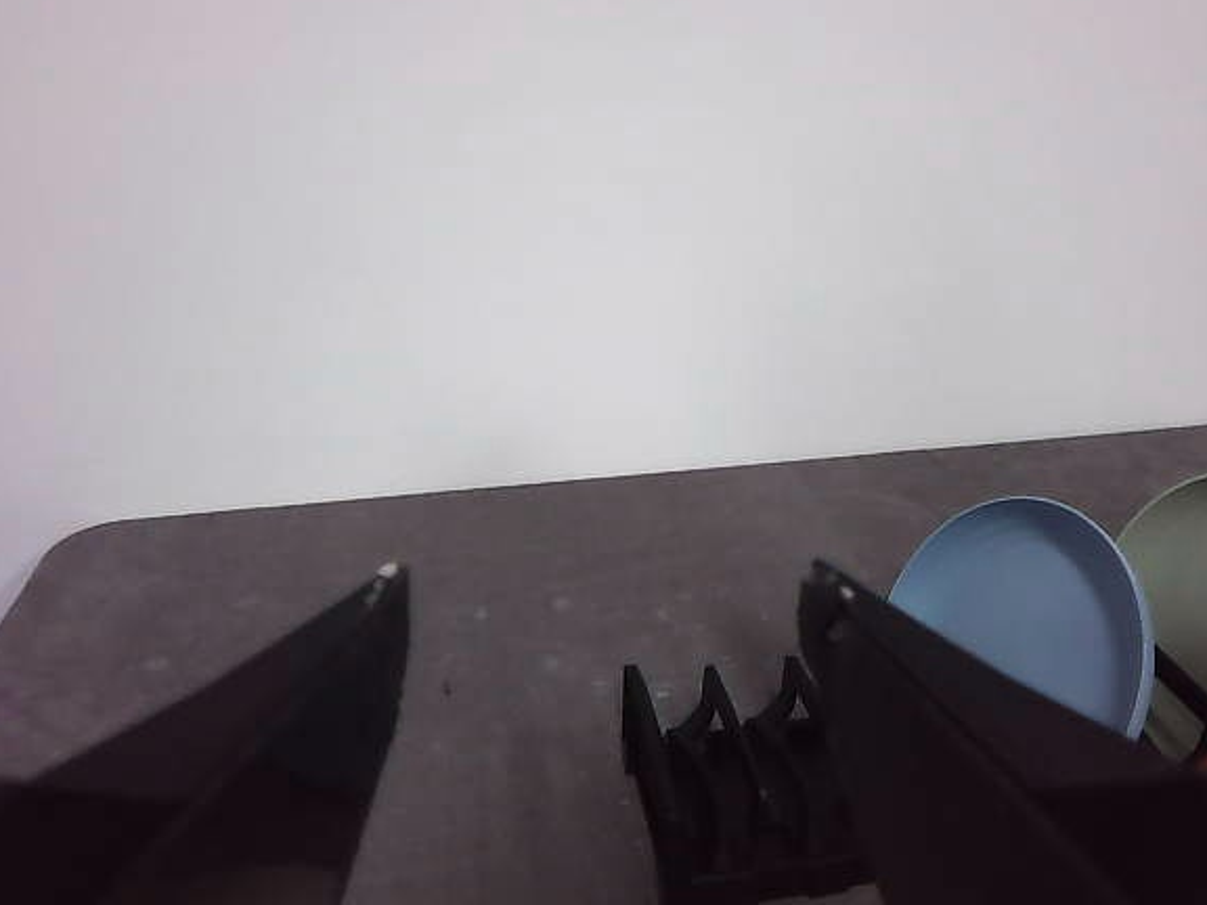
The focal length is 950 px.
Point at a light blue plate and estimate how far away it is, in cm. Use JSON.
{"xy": [1017, 579], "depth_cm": 59.3}
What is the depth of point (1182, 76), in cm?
89.3
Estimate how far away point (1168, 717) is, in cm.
59.8
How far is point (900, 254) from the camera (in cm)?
91.3
